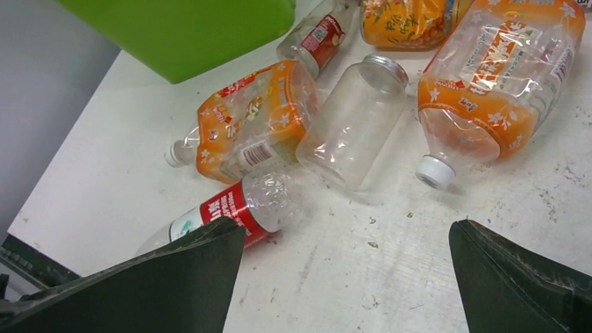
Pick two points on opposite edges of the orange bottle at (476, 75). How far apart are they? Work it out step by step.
Real span ≈ 10.8 cm
Endpoints: (440, 49), (542, 122)
Span in the image = √((542 − 440)² + (122 − 49)²) = 125 px
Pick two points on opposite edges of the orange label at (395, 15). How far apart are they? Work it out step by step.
Real span ≈ 8.5 cm
Endpoints: (362, 15), (443, 15)
Span in the image = 443 − 362 = 81 px
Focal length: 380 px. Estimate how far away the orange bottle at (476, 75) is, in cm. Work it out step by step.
Depth = focal length × real span / span in the image = 380 × 10.8 / 125 = 32.8 cm
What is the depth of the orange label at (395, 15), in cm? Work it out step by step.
Depth = focal length × real span / span in the image = 380 × 8.5 / 81 = 39.9 cm
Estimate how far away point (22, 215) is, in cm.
60.3
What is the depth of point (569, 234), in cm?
30.6
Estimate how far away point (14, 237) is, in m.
0.588
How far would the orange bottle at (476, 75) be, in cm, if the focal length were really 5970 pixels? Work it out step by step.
Depth = focal length × real span / span in the image = 5970 × 10.8 / 125 = 515.8 cm
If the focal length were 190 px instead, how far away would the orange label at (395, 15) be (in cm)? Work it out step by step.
Depth = focal length × real span / span in the image = 190 × 8.5 / 81 = 19.9 cm
